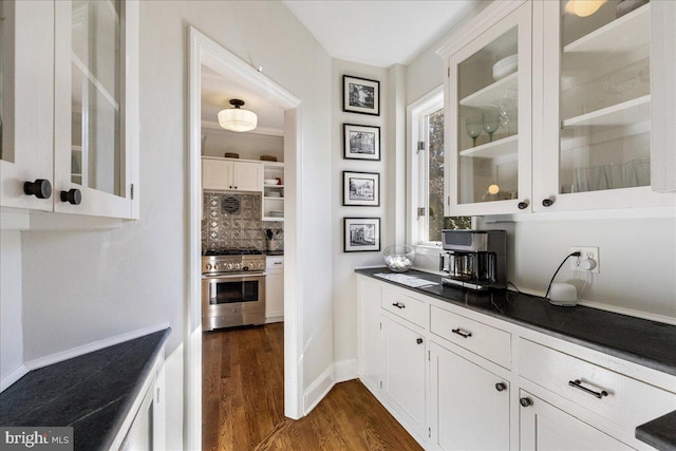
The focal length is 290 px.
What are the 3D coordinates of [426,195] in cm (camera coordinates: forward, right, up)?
(254, 78, 26)

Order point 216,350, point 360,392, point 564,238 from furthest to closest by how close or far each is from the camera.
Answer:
point 216,350 → point 360,392 → point 564,238

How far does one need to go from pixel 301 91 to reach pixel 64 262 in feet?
5.80

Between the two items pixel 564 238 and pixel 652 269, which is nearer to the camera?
pixel 652 269

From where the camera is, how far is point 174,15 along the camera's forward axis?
124 cm

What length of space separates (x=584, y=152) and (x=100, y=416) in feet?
5.79

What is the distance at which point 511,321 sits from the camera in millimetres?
1161

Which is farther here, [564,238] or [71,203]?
[564,238]

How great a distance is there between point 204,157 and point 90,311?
11.0ft

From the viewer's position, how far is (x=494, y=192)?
1544mm

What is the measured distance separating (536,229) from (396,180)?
125 centimetres

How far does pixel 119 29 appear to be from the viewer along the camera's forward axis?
0.94 meters

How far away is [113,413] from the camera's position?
64 cm

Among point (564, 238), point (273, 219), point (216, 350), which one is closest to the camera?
point (564, 238)

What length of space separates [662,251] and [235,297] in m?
3.88

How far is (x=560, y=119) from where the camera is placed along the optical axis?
121cm

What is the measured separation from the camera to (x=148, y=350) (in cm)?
98

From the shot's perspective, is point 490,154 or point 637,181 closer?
point 637,181

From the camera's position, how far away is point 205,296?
12.1 ft

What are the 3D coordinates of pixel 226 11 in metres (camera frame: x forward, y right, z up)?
(1.50, -0.58, 1.12)

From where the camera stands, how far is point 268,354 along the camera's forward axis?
10.0 ft

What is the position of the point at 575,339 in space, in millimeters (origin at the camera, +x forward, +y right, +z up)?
(946, 779, -375)

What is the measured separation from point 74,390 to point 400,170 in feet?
7.98
